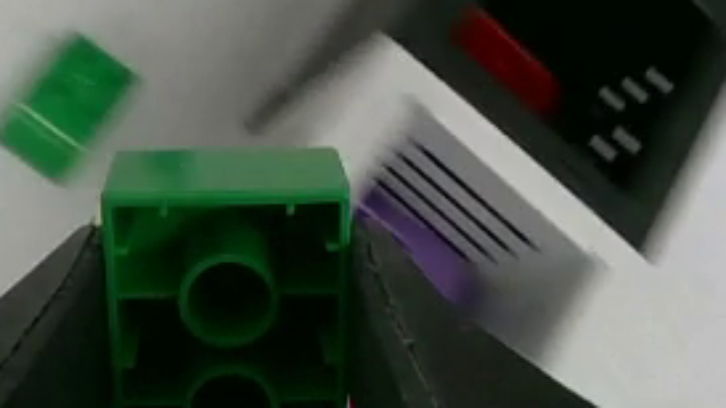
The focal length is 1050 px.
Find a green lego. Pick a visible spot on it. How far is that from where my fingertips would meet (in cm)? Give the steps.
Where the fingertips would meet: at (233, 246), depth: about 14.9 cm
Green lego: at (80, 88), depth: about 38.0 cm
Forward = object depth - fingertip depth = 38.0 - 14.9 = 23.1 cm
Right of the fingertips: about -6.3 cm
Down from the fingertips: about -2.7 cm
Distance = sqrt(forward^2 + right^2 + down^2) = sqrt(23.1^2 + (-6.3)^2 + (-2.7)^2) = 24.1 cm
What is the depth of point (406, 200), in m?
0.348
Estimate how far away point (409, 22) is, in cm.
30.4
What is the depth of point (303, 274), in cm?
13.9
